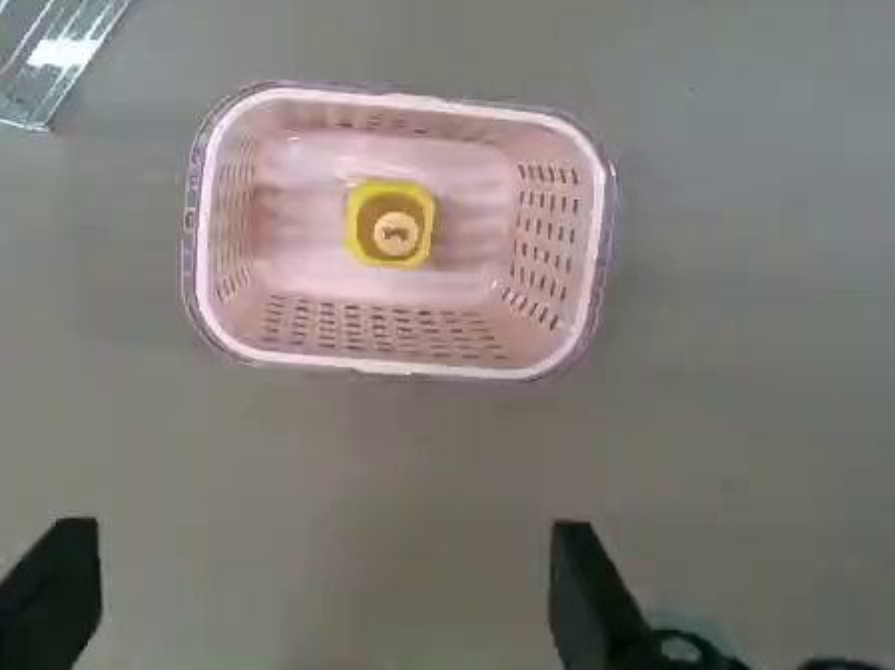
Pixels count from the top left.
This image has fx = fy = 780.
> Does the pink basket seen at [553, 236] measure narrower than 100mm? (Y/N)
N
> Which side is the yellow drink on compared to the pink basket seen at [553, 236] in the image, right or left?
Left
